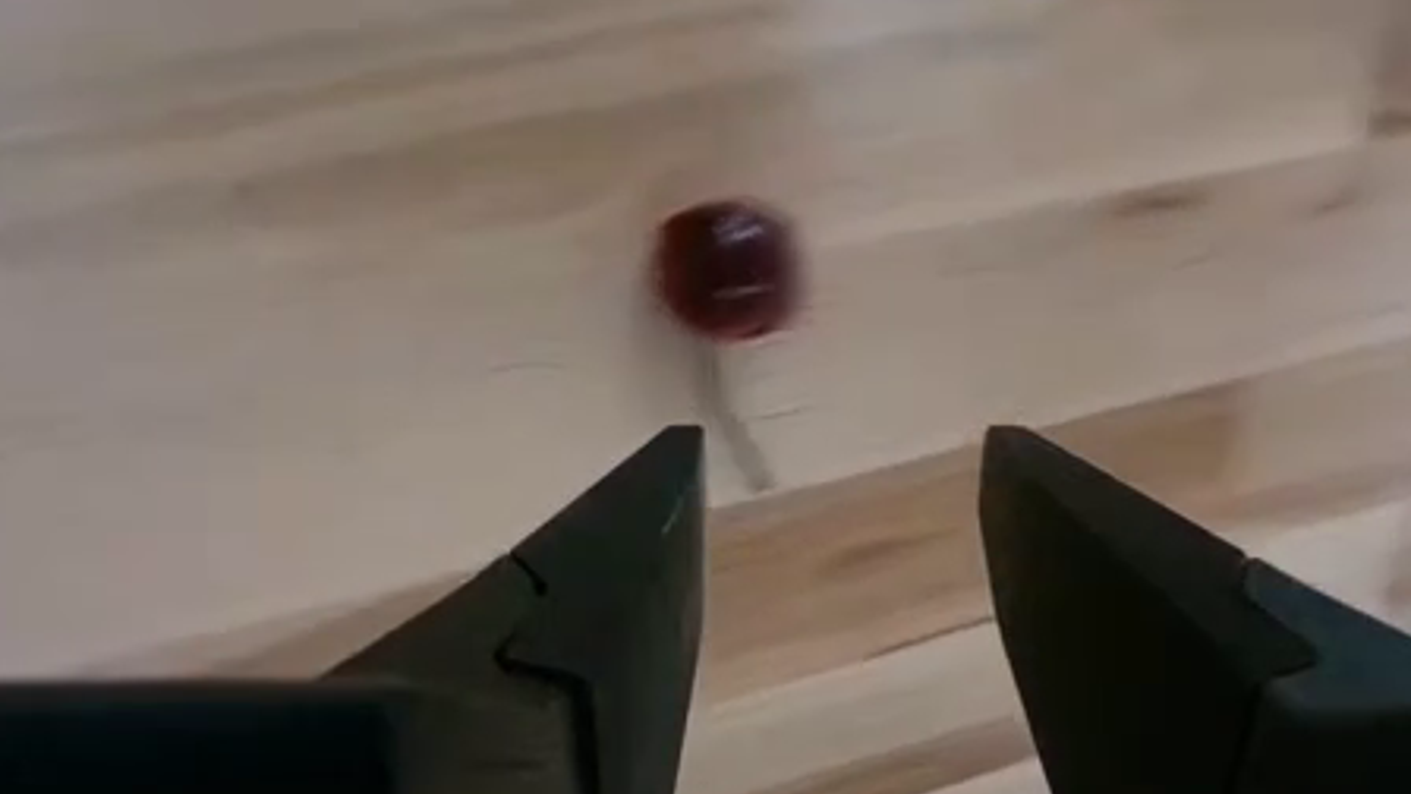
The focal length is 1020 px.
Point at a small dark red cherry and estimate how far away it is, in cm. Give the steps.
Position in the image: (722, 263)
Edge pixels: (656, 270), (798, 270)
Apparent span = 798 - 656 = 142 px
True span ~ 2.0 cm
Depth = focal length * true span / apparent span = 1020 * 2.0 / 142 = 14.4 cm
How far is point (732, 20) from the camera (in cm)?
14.1
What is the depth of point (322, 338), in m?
0.14
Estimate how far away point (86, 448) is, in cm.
13.8
